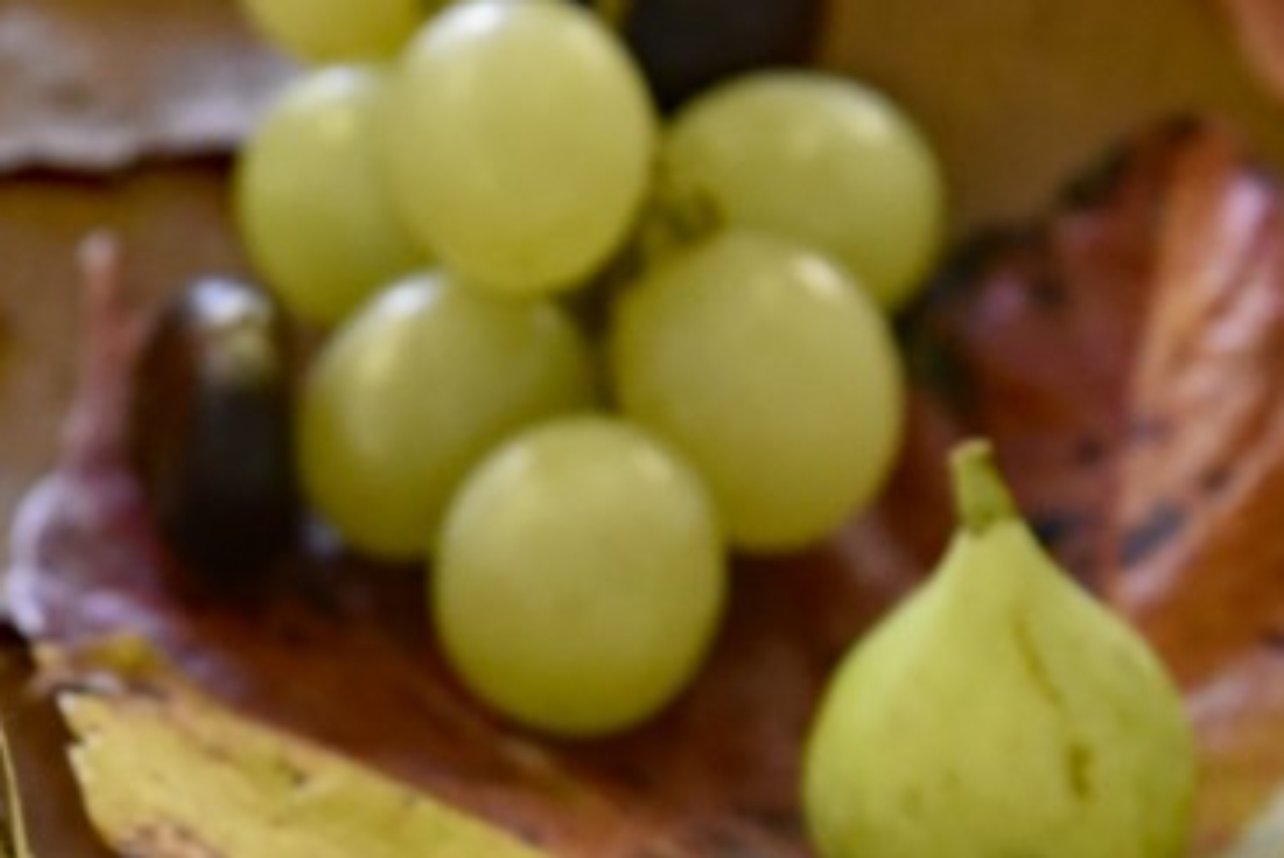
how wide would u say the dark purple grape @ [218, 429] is About 0.6 inches
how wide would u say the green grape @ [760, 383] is About 1.0 inches
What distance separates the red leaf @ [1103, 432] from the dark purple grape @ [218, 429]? About 3.6 inches
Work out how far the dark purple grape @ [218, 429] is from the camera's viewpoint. About 18.8 inches
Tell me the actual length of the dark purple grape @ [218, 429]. About 1.2 inches
